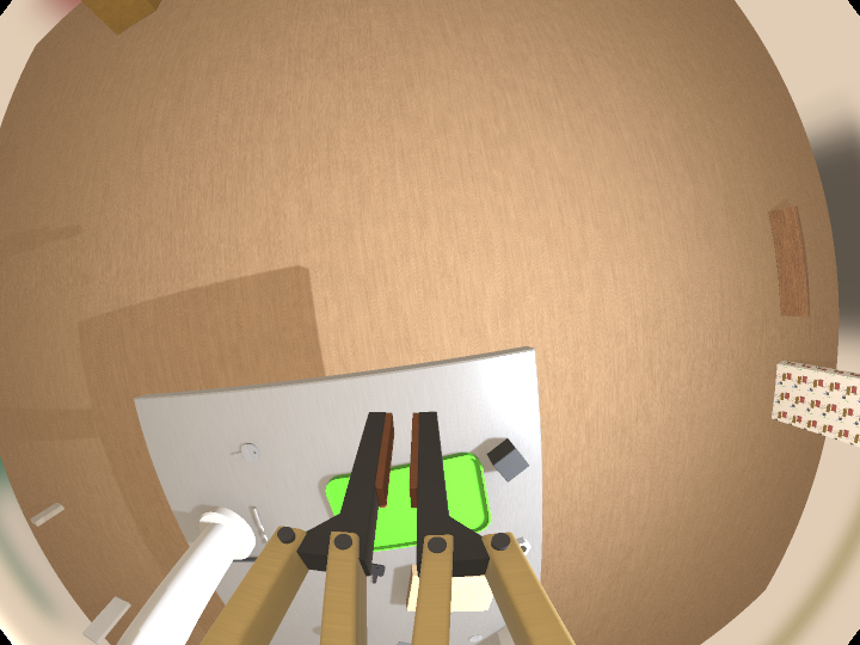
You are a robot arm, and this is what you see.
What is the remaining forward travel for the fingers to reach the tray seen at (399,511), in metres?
0.147 metres
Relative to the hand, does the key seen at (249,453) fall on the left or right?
left
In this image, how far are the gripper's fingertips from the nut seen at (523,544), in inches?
15.3 inches
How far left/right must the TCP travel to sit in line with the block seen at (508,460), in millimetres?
right by 99 millimetres
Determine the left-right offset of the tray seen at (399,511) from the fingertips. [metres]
left by 0.026 metres
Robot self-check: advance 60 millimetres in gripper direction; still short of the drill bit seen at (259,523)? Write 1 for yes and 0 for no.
1
